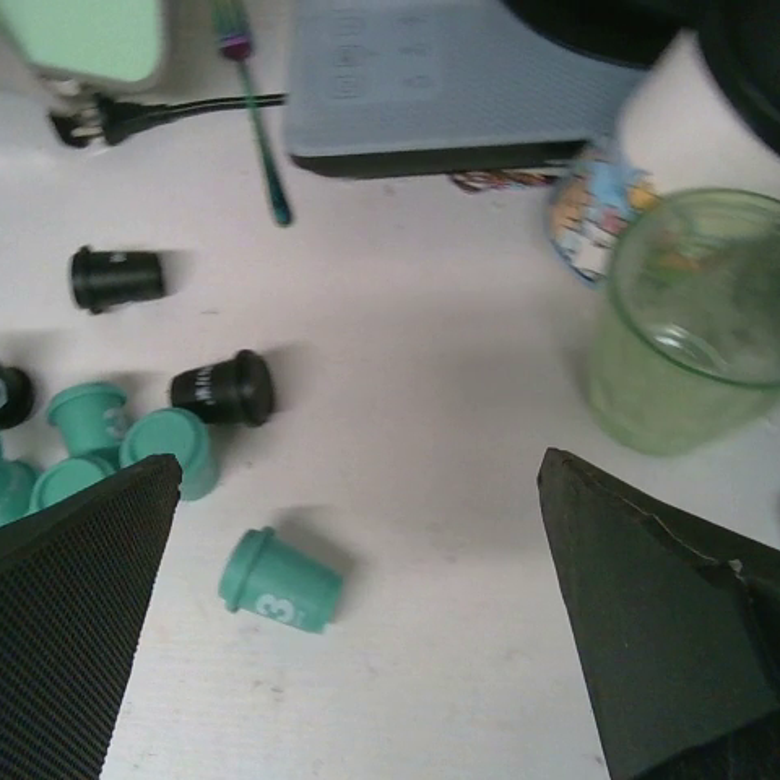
nearer to lens (the lone teal capsule at x=275, y=582 / the induction hob at x=454, y=82) = The lone teal capsule
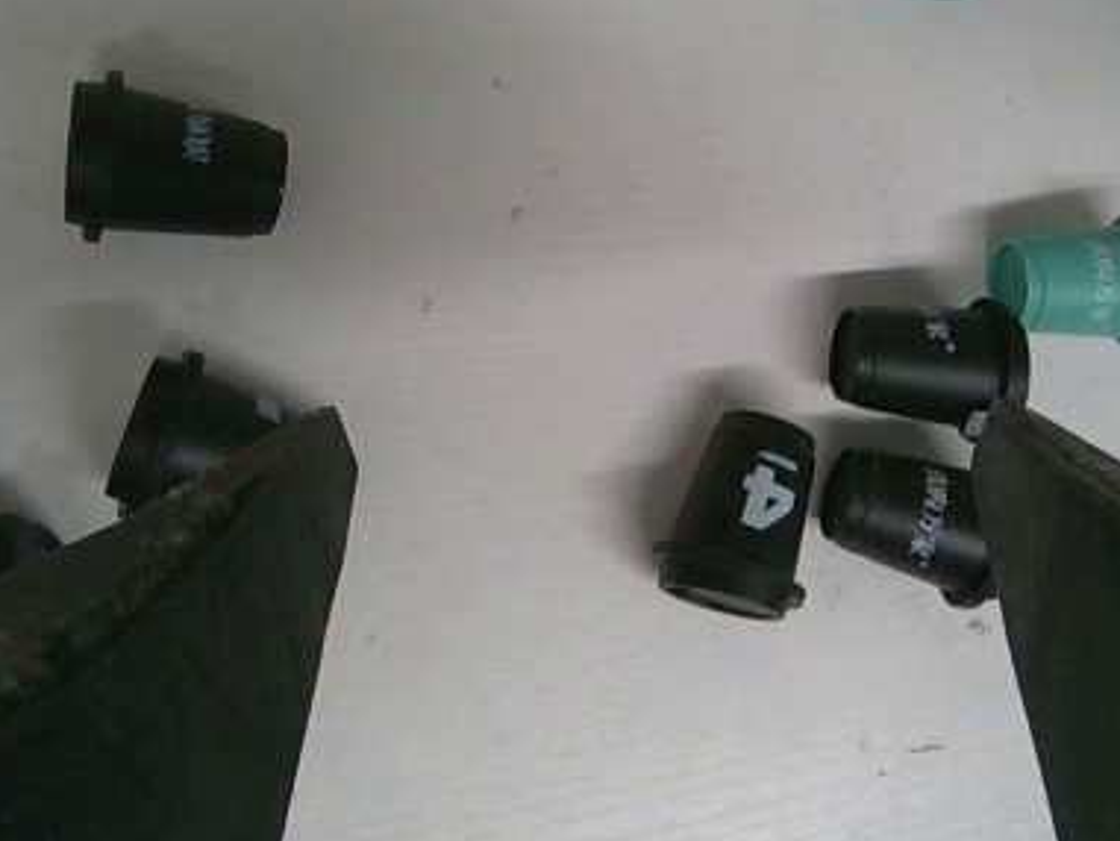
nearer to lens (the black capsules at x=177, y=160 / the table at x=524, y=142) = The black capsules
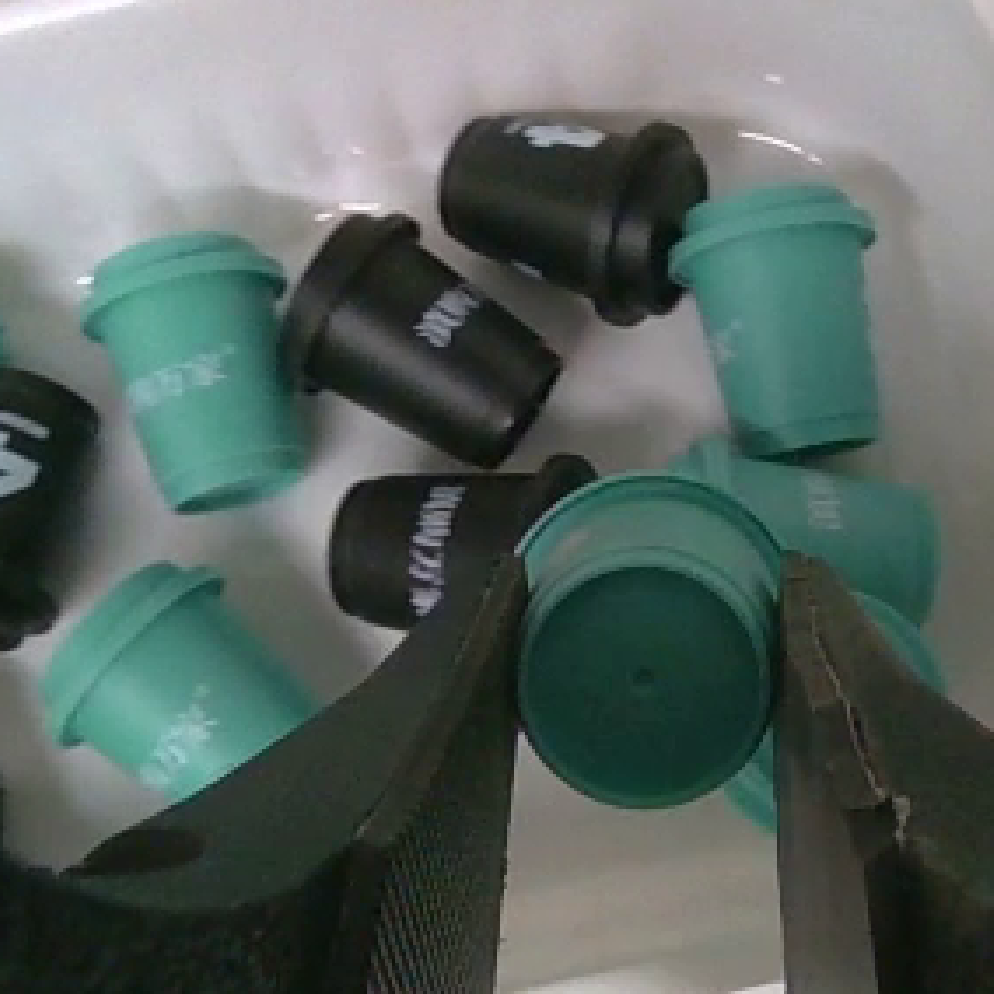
nearer to lens (the teal capsule at x=645, y=666 / the black capsules at x=428, y=337) = The teal capsule
